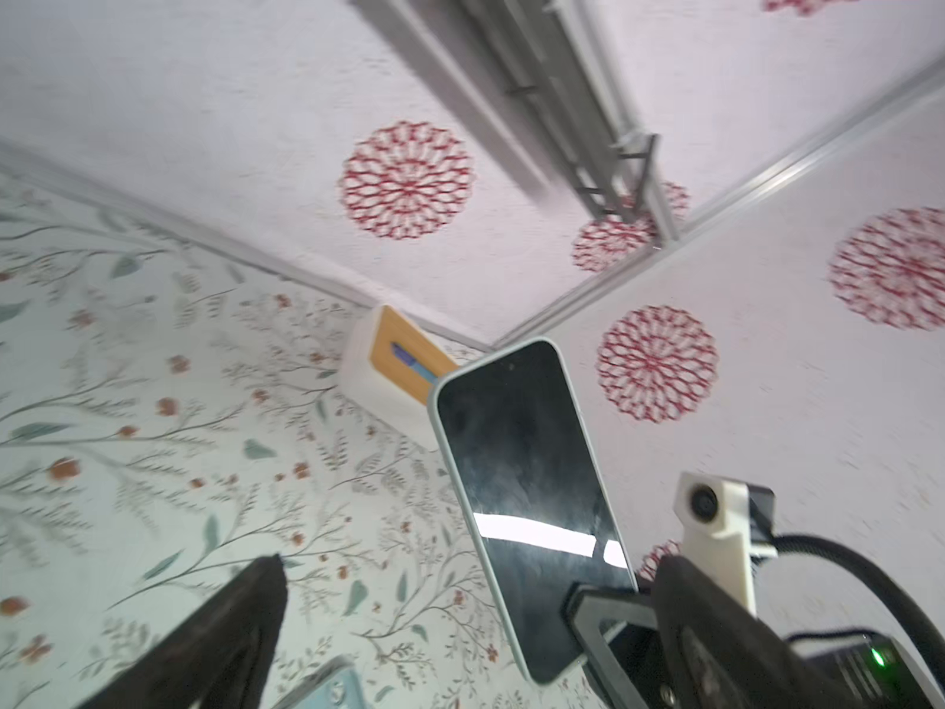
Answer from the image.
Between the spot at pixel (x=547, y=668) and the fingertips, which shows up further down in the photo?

The spot at pixel (x=547, y=668).

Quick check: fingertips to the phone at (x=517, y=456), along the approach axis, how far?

Approximately 89 mm.

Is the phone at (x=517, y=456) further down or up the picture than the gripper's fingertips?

Up.

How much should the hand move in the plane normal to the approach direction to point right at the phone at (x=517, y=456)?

Right: 24 mm / down: 41 mm.

